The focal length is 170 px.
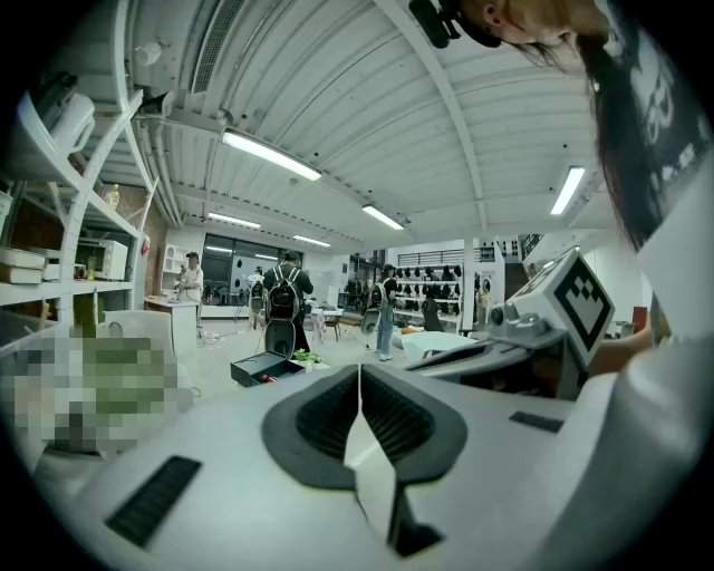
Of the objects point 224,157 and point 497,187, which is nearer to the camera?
point 224,157

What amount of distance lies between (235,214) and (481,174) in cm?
503.1

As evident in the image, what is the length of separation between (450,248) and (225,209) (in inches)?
255.30

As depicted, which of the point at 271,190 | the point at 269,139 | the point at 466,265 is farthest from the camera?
the point at 466,265

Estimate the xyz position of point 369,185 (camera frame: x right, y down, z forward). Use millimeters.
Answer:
(182, -1655, 2579)

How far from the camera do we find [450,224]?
364.3 cm

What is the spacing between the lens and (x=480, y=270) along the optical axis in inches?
200.53

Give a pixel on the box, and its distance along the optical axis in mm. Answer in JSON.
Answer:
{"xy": [266, 368], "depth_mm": 647}

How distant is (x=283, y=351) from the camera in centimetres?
156.2

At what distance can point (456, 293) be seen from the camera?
11.472ft

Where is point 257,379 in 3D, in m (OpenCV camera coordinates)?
(-0.430, 0.405, 0.592)

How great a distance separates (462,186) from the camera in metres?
2.260

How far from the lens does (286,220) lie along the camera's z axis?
12.232 feet

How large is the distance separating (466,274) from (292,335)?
3969mm

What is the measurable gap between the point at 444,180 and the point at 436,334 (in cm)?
228.7

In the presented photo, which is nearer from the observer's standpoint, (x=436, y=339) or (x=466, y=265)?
(x=436, y=339)

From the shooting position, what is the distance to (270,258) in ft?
16.677

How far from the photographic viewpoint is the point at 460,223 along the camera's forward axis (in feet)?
11.471
